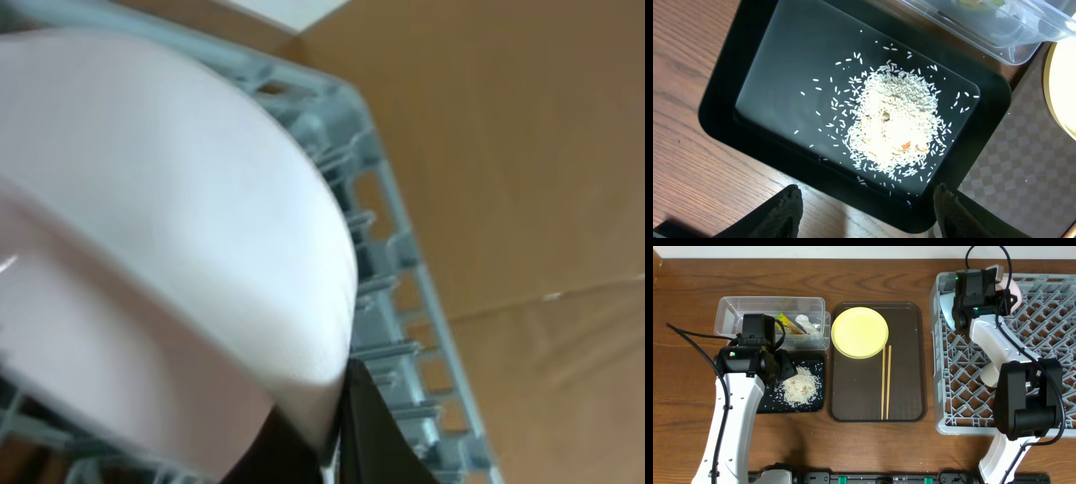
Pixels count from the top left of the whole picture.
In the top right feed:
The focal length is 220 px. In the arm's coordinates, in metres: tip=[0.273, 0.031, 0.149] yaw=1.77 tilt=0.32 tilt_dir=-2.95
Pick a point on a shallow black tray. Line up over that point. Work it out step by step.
Shallow black tray: at (786, 79)
Going straight down, the gripper lands at: (865, 130)
Error right in the picture ~ -0.091 m
Error up in the picture ~ 0.057 m
Picture right, in the arm's axes = (cos(yaw), sin(yaw)) = (cos(1.77), sin(1.77)) = (-0.198, 0.980)
Picture up, in the arm's axes = (-sin(yaw), cos(yaw)) = (-0.980, -0.198)
Move = error right * picture right + error up * picture up = -0.091 * (-0.198, 0.980) + 0.057 * (-0.980, -0.198) = (-0.038, -0.100) m
Goal = tip + move = (0.273, 0.031) + (-0.038, -0.100) = (0.235, -0.069) m
Distance to move = sqrt((-0.038)**2 + (-0.100)**2) = 0.107 m
Already lined up (within 0.02 m)? 0.107 >= 0.02, so no
